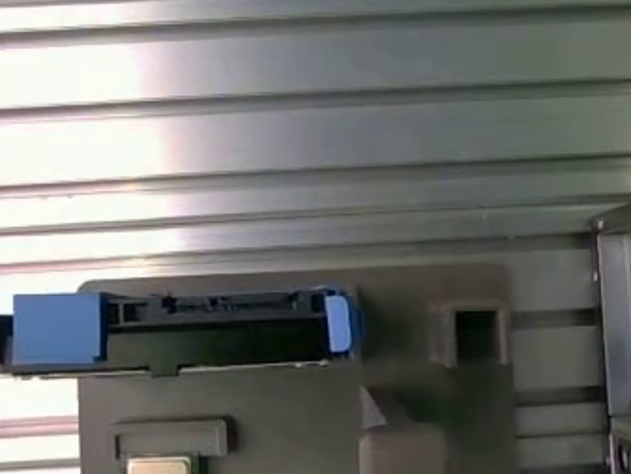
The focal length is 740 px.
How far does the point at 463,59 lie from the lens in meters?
0.389

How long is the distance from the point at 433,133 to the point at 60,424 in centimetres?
24.1

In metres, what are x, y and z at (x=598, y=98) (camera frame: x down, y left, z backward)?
(-0.072, -0.148, -0.385)

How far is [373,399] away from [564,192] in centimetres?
14.7

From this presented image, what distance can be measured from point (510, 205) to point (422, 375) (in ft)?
0.325

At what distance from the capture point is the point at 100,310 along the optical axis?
8.67 inches

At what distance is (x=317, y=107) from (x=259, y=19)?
55 millimetres

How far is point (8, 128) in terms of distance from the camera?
390mm

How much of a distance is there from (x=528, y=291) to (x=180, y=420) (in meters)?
0.187

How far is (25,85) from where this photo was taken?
1.288 feet

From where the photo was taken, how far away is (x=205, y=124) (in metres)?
0.388

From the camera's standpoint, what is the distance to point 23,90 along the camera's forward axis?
39.2cm

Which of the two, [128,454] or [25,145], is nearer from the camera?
[128,454]

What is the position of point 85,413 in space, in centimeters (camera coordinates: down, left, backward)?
(8.8, 11.4, -36.7)

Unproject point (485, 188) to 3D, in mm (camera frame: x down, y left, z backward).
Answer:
(-25, -88, -382)

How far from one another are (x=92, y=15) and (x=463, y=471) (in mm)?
300

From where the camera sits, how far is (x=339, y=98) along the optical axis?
388 mm

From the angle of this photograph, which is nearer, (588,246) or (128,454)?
(128,454)

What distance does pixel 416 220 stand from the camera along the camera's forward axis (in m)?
0.381

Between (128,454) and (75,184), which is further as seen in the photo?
(75,184)

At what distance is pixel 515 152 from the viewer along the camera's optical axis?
0.383 meters
